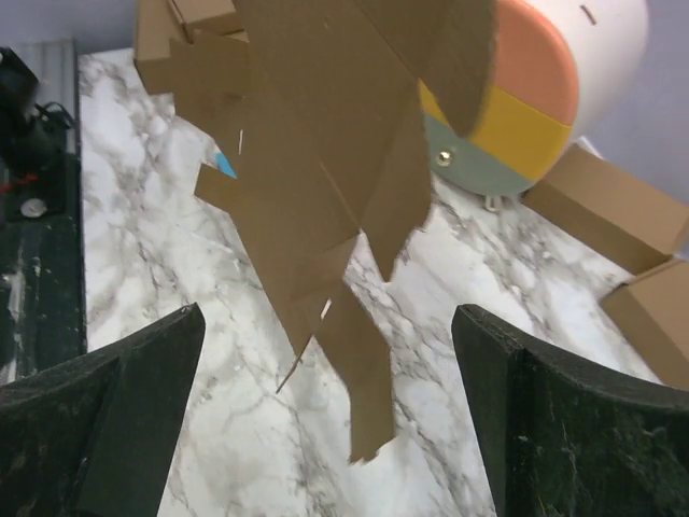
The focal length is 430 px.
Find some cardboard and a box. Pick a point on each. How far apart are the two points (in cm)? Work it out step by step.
Cardboard: pixel (635, 225), depth ≈ 51.3 cm
Box: pixel (156, 26), depth ≈ 66.5 cm
Difference across the image ≈ 73.3 cm
Depth difference = 66.5 - 51.3 = 15.2 cm
Straight-line distance = √(difference across the image² + depth difference²) = √(73.3² + 15.2²) = 74.9 cm
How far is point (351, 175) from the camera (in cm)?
22.3
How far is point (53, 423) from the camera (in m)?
0.07
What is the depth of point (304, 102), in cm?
24.3
